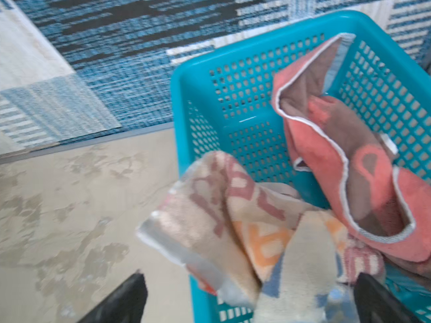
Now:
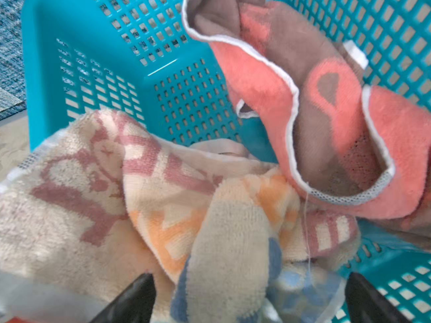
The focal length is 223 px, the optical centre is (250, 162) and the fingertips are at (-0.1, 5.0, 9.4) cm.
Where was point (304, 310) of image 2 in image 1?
[340, 321]
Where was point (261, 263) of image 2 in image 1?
[332, 265]
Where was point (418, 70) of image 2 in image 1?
out of view
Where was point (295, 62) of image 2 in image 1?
[345, 140]
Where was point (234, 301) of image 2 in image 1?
[315, 284]
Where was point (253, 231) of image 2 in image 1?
[327, 245]
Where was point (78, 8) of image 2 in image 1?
[201, 80]
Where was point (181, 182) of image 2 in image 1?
[266, 208]
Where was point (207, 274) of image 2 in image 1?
[297, 266]
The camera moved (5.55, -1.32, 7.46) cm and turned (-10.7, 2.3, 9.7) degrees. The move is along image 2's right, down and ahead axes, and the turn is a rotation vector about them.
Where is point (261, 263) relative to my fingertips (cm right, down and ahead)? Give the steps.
In image 1: (332, 265)
Lens distortion: small
With the camera's turn undone = (332, 265) rotated by (10.7, -2.3, -9.7) degrees = (329, 204)
Shift in x = 329 − 261 = 68 px
Pixels from centre = 329 − 250 = 79 px
Depth = (focal length × move right − pixels from centre × move ahead) / shift = (223 × 5.55 − 79 × 7.46) / 68 = (1237.65 − 589.34) / 68 = 648.31 / 68 = 9.5 cm
Right of the camera ≈ 0.5 cm
Down from the camera ≈ 4.0 cm
From the fingertips = (right, down, depth) − fingertips = (0.5, 4.0, 9.5) − (-0.1, 5.0, 9.4) = (0.6, -1.0, 0.1) cm
Would closing now pinch that exact spot? maybe
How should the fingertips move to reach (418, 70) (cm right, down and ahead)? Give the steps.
In image 1: out of view, so can't triangulate
Estimated depth ≈ 15.5 cm
Right of the camera ≈ 11.7 cm
Down from the camera ≈ -6.0 cm
From the fingertips = (right, down, depth) − fingertips = (11.7, -6.0, 15.5) − (-0.1, 5.0, 9.4) = (11.8, -11.0, 6.1) cm
Would closing now pinch that exact spot? no
